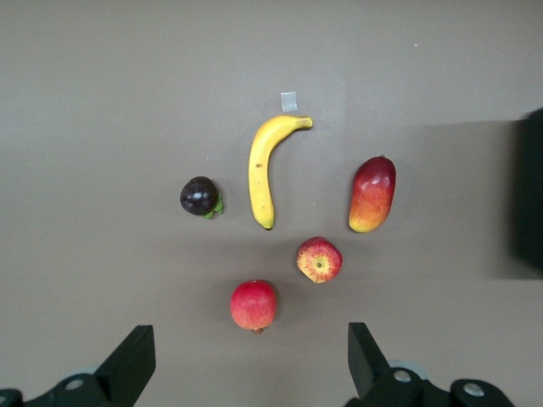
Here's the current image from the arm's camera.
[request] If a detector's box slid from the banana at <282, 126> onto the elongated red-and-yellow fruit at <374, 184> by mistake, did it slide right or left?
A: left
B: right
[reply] B: right
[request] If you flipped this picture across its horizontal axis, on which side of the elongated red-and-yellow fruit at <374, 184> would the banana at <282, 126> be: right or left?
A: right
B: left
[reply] B: left
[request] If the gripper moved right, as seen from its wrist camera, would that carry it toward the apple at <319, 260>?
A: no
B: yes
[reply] B: yes
